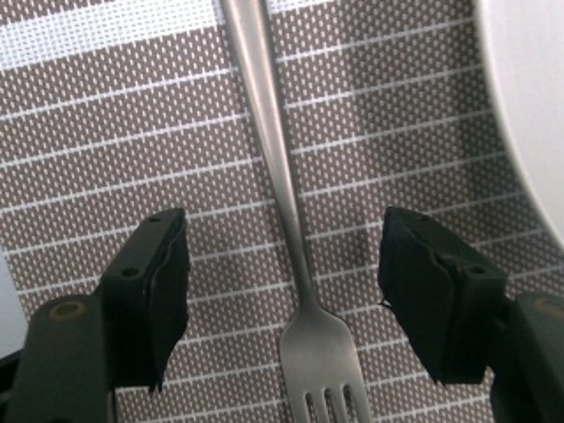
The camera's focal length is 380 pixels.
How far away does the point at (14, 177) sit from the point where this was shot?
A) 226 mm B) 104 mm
B
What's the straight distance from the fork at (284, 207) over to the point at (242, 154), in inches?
0.8 in
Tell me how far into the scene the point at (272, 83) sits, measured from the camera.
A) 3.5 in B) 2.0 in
A
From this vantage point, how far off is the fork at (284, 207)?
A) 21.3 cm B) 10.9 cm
B
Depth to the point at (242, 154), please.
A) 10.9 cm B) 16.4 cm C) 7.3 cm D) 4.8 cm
A
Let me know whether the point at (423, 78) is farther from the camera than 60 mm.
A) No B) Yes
B
